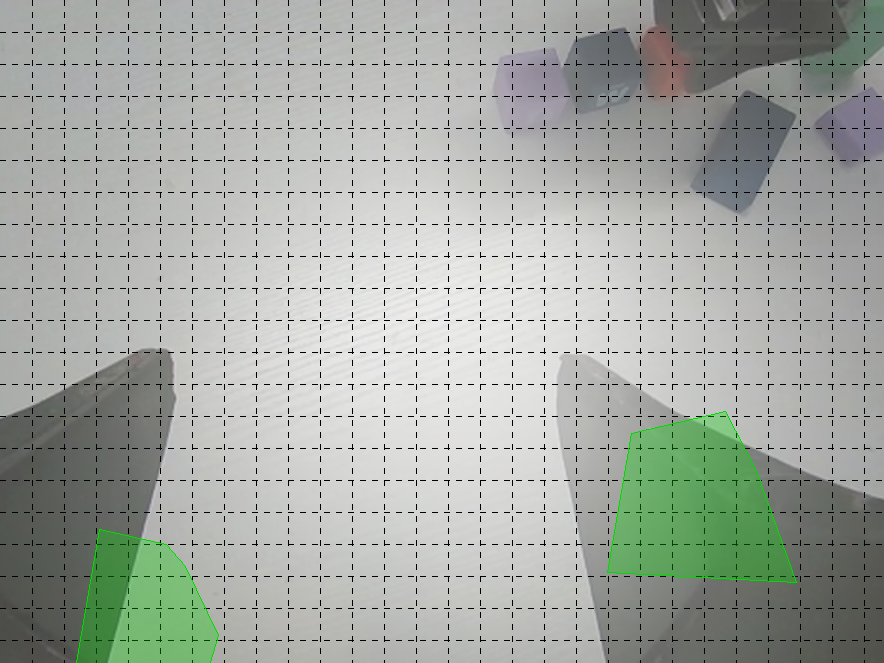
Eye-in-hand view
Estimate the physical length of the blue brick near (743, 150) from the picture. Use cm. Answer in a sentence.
Based on the photo, the length of the blue brick near (743, 150) is estimated at 6.2cm.
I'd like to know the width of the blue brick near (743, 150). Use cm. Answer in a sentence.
A grasp on the blue brick near (743, 150) requires a jaw opening of about 3.1cm.
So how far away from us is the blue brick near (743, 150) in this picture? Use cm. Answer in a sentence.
Relative to the camera, the blue brick near (743, 150) sits at a depth of 38.5cm.
